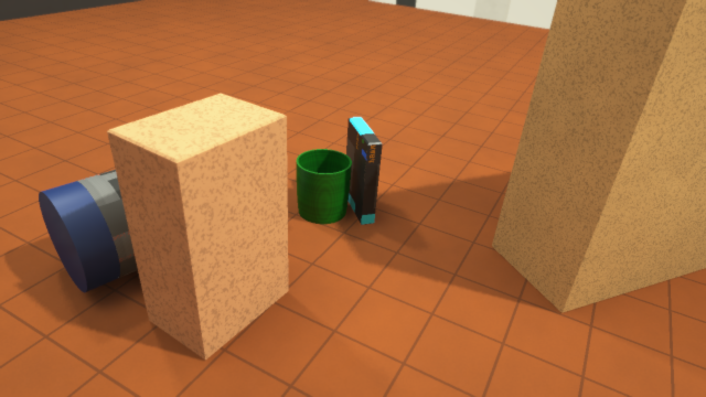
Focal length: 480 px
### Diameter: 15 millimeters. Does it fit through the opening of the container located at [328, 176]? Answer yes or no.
yes

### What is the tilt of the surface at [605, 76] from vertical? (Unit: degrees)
0°

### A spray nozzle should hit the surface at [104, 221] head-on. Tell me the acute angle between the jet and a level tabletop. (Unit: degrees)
40°

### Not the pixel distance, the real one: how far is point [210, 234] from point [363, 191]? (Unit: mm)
122 millimeters

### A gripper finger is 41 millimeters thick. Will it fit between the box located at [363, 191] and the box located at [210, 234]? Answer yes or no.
yes

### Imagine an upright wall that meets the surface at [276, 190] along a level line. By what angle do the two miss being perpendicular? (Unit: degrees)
90°

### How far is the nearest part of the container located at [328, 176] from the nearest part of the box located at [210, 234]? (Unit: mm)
54 millimeters

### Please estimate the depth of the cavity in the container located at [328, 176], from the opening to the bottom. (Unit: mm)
33 millimeters

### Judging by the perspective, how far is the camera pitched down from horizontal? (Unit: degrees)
32°

